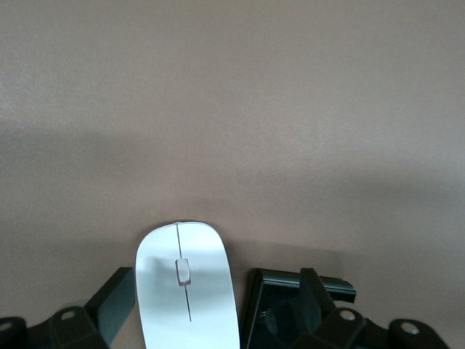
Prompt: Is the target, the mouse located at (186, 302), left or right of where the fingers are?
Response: left

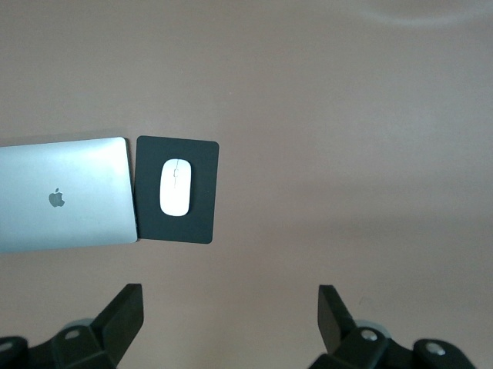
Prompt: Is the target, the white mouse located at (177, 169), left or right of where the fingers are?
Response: left

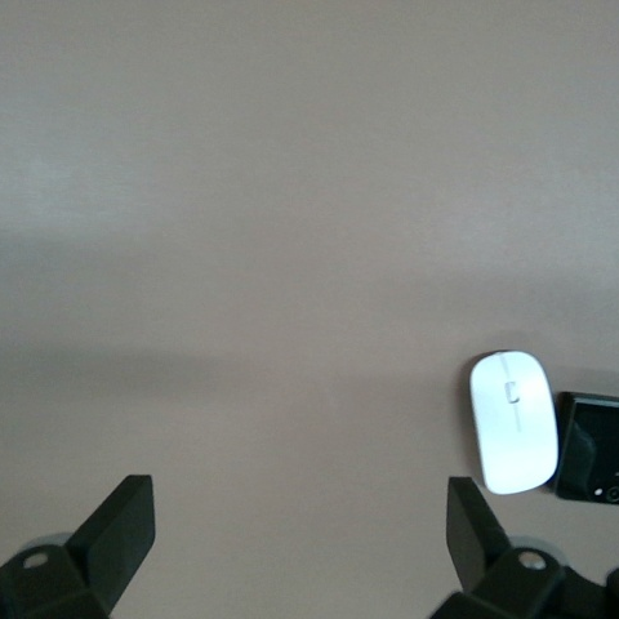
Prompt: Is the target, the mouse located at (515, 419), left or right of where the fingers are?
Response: right

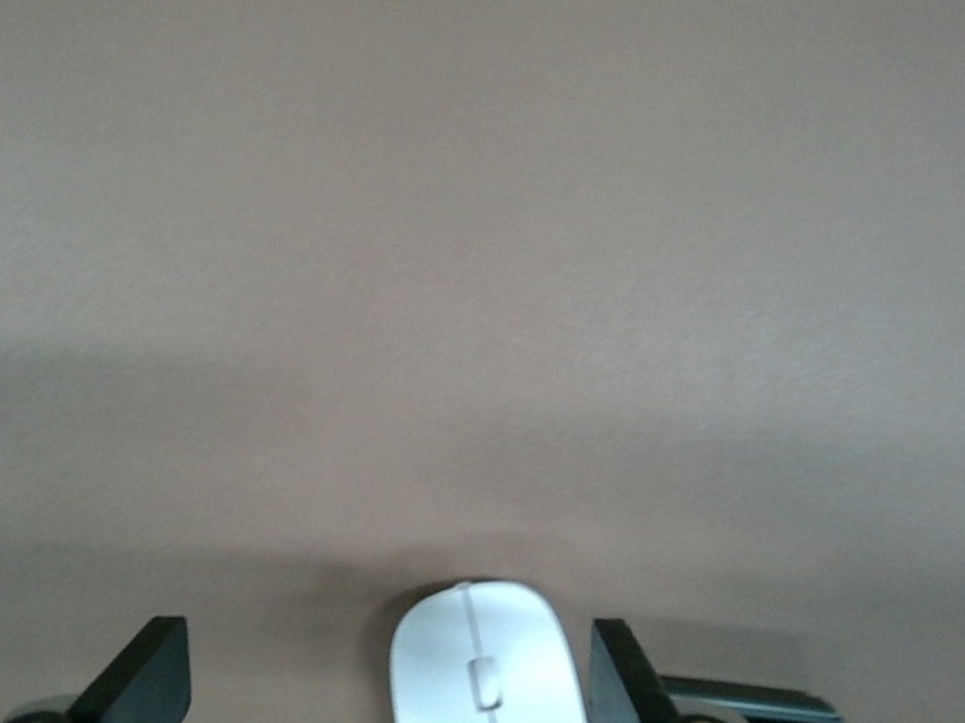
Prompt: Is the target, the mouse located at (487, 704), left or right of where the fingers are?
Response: right

